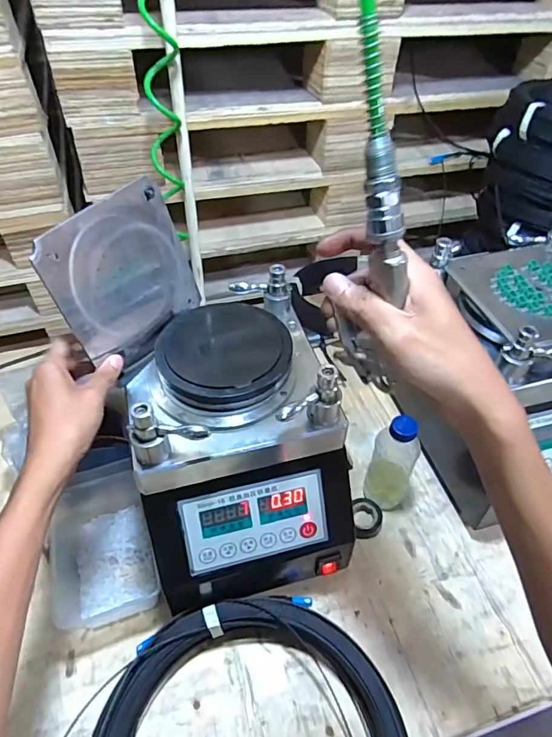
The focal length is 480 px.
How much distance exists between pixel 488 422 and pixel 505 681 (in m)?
0.423

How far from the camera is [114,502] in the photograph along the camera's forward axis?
70.2 cm

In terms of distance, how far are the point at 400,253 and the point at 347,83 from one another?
0.687 metres

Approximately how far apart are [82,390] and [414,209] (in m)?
0.959

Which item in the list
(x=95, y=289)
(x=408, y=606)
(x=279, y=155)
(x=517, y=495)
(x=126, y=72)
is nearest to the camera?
(x=517, y=495)

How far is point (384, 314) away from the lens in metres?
0.303

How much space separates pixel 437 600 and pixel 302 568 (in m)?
0.174

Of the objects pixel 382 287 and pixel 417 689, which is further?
pixel 417 689

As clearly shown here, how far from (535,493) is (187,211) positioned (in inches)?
28.58

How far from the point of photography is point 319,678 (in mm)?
531

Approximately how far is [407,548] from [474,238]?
0.656 m

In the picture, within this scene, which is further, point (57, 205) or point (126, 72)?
point (57, 205)

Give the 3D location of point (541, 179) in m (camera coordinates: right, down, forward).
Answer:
(0.426, -0.303, 0.767)

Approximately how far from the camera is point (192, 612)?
1.759ft

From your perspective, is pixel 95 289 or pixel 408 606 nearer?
pixel 95 289

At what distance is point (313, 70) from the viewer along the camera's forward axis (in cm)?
82.7

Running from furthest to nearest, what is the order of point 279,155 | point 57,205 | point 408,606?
point 279,155
point 57,205
point 408,606

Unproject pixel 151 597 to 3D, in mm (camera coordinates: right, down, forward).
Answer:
(-152, 279, 582)

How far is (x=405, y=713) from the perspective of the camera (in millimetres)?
516

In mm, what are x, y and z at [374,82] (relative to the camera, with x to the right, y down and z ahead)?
(53, -153, 256)

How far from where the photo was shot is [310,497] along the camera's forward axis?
20.39 inches

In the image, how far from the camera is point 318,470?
0.511 meters

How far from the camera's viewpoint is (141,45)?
71.2 centimetres
